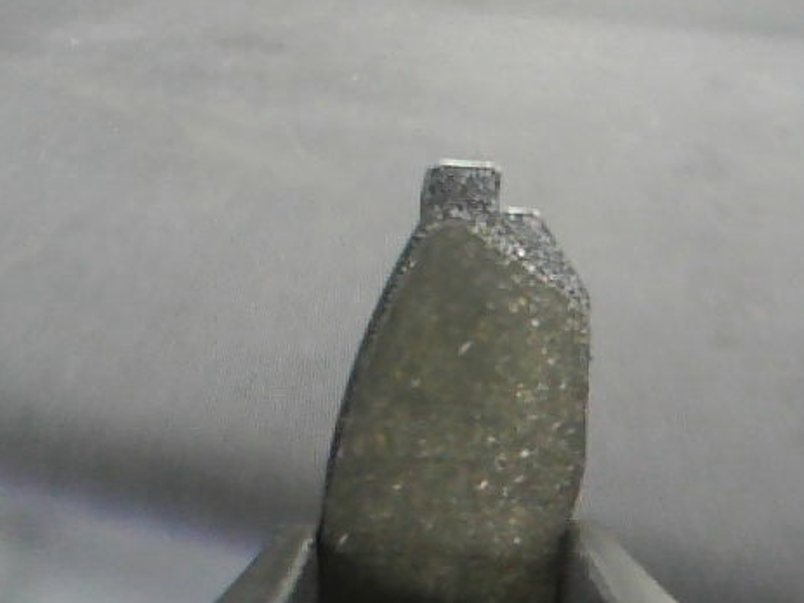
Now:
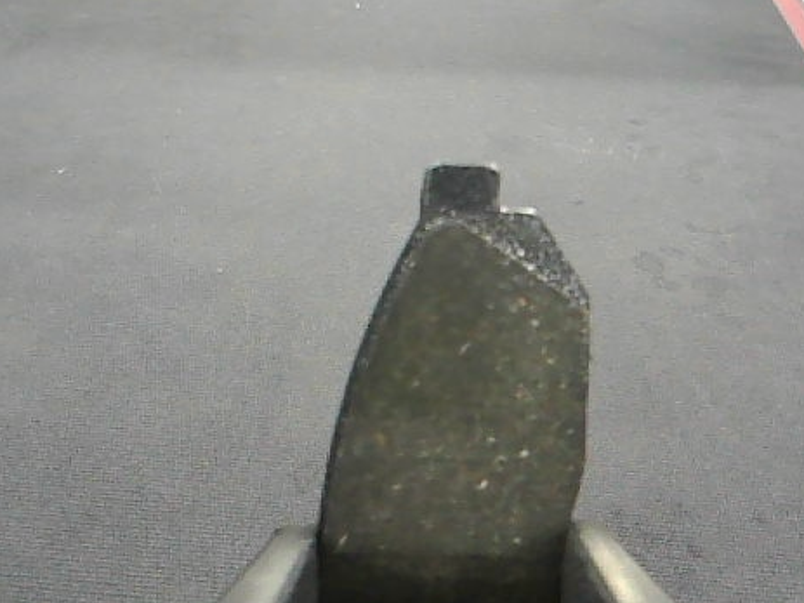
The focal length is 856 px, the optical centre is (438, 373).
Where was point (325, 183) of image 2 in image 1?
[564, 101]
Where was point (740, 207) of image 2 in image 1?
out of view
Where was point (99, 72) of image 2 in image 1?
[374, 8]
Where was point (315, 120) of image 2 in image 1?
[553, 55]
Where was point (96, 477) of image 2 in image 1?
hidden
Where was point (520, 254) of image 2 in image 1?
moved
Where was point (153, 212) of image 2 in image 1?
[429, 110]
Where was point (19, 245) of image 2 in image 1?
[332, 124]
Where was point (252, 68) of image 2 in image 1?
[498, 13]
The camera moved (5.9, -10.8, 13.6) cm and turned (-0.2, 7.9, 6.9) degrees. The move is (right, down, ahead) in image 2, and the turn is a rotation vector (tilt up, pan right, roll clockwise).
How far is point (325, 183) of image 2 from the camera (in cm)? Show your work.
In image 1: (564, 101)
Lens distortion: small
Without the rotation = (564, 101) rotated by (0.2, -7.9, -6.9) degrees = (412, 94)
Disparity in y = 94 − 183 = -89 px
Pixels from centre = 94 − 373 = -279 px
Depth = (focal length × move down − pixels from centre × move ahead) ÷ disparity = (856 × (-10.8) − (-279) × 13.6) ÷ (-89) = (-9244.8 − (-3794.4)) ÷ (-89) = -5450.4 ÷ (-89) = 61.2 cm
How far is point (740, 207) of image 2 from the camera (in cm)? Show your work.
In image 1: out of view, so can't triangulate
Depth ≈ 60.8 cm
